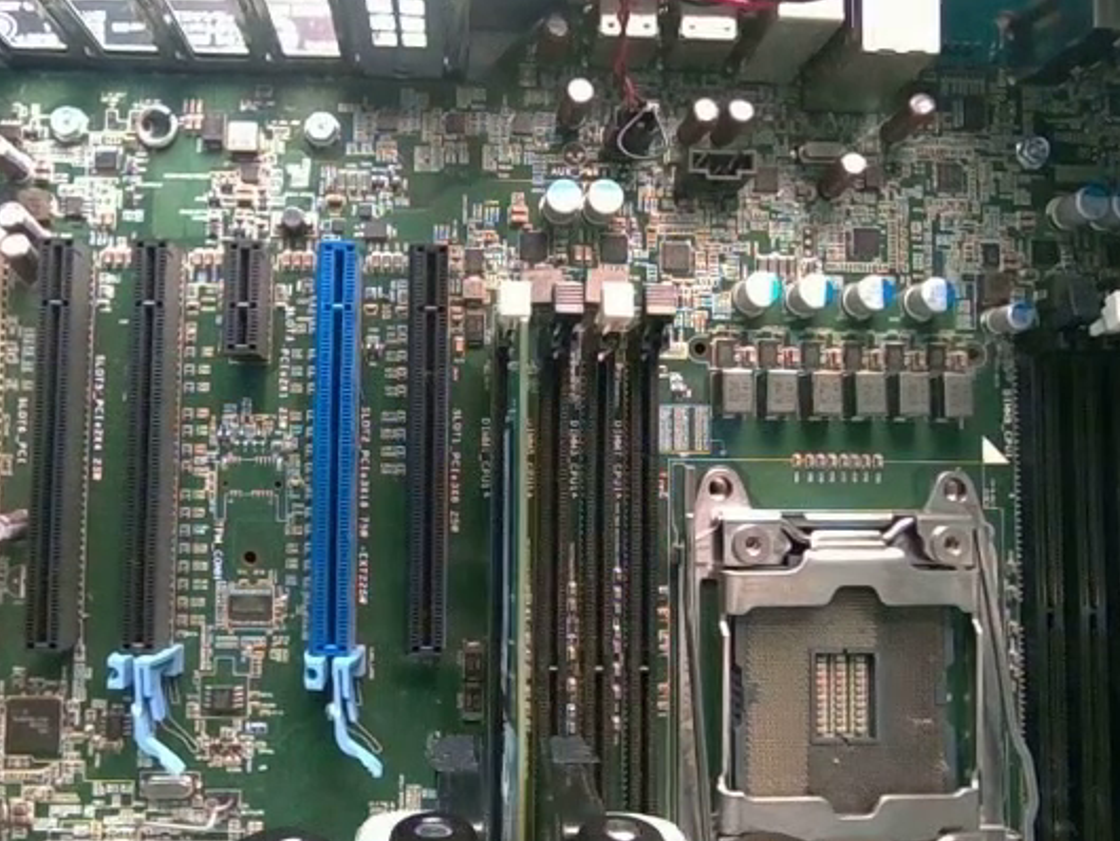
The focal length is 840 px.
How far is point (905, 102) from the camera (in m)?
0.191
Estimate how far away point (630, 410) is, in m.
0.192
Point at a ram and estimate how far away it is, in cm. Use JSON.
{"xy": [523, 542], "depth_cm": 18.7}
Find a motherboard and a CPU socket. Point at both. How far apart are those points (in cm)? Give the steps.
Motherboard: at (239, 770), depth ≈ 18.6 cm
CPU socket: at (856, 668), depth ≈ 19.0 cm
Gap across the image ≈ 14.2 cm
Depth gap = 19.0 - 18.6 = 0.4 cm
Distance = √(gap across the image² + depth gap²) = √(14.2² + 0.4²) = 14.2 cm
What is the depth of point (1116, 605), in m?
0.193
